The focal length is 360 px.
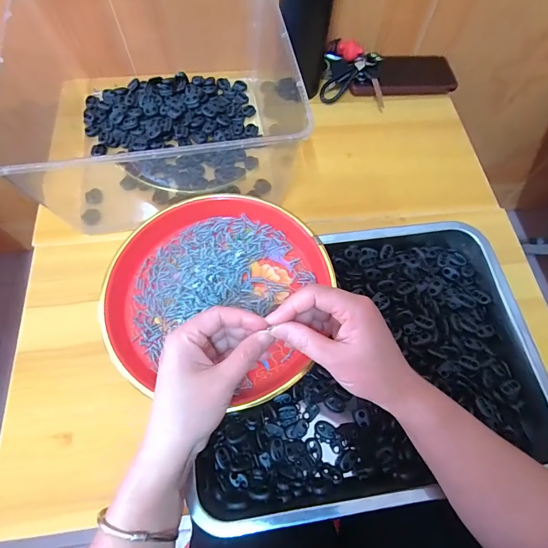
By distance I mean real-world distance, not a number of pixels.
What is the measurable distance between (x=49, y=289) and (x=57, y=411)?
14.3 cm

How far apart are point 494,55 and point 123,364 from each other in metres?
0.831

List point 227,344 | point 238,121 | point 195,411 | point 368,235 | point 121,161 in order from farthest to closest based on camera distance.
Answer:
1. point 238,121
2. point 121,161
3. point 368,235
4. point 227,344
5. point 195,411

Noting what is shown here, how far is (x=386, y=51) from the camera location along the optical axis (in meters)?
0.634

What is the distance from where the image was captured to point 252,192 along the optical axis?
19.27 inches

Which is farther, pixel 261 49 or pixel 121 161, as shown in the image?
pixel 261 49

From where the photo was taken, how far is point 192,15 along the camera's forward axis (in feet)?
1.786

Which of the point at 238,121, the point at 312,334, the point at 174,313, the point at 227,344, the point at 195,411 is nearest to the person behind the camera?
the point at 195,411

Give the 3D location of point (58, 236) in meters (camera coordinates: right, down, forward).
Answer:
(-0.268, -0.047, 0.451)

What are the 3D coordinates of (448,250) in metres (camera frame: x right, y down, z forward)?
(0.210, -0.028, 0.436)

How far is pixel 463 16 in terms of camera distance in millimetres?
599

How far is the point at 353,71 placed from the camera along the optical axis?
590mm

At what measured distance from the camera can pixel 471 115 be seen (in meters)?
0.783

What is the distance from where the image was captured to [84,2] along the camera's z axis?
0.533m

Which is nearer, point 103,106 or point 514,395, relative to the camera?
point 514,395

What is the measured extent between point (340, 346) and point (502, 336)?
0.233 meters

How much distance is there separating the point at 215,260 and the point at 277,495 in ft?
0.754

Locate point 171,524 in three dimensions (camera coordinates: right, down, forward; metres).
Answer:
(-0.072, 0.175, 0.252)

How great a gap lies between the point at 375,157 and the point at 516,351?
0.322 meters

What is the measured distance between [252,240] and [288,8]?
0.335 meters

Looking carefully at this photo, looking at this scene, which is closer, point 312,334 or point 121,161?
point 312,334

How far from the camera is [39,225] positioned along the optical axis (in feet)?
1.488

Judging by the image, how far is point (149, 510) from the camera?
23.6cm
